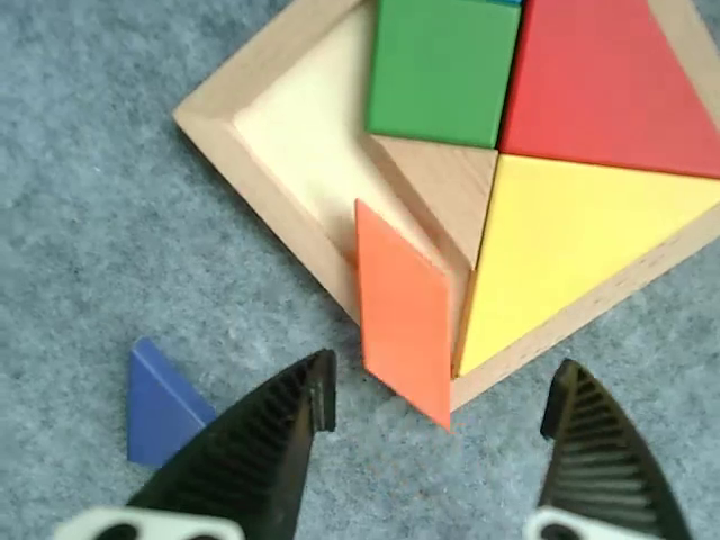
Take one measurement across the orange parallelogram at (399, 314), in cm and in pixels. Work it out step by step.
Physical span ~ 2.6 cm
Opposite edges: (361, 317), (450, 311)
Apparent span = sqrt((450 - 361)**2 + (317 - 311)**2) = 89 px
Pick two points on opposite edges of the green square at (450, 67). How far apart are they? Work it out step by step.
Physical span ~ 3.5 cm
Opposite edges: (372, 58), (508, 75)
Apparent span = sqrt((508 - 372)**2 + (75 - 58)**2) = 137 px
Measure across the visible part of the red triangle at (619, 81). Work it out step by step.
Physical span ~ 4.7 cm
Opposite edges: (514, 69), (694, 91)
Apparent span = sqrt((694 - 514)**2 + (91 - 69)**2) = 181 px
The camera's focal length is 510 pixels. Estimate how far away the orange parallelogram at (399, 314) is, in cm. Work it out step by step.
Distance = focal length * physical span / apparent span = 510 * 2.6 / 89 = 14.9 cm
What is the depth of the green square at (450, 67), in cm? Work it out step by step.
Distance = focal length * physical span / apparent span = 510 * 3.5 / 137 = 13.0 cm
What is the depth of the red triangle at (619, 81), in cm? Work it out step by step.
Distance = focal length * physical span / apparent span = 510 * 4.7 / 181 = 13.2 cm
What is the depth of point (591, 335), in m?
0.163
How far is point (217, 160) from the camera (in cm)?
13.6
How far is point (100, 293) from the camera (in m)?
0.154
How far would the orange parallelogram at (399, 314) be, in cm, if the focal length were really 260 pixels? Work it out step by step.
Distance = focal length * physical span / apparent span = 260 * 2.6 / 89 = 7.6 cm
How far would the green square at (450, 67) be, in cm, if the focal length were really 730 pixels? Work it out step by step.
Distance = focal length * physical span / apparent span = 730 * 3.5 / 137 = 18.6 cm
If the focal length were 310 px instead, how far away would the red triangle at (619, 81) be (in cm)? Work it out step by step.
Distance = focal length * physical span / apparent span = 310 * 4.7 / 181 = 8.0 cm
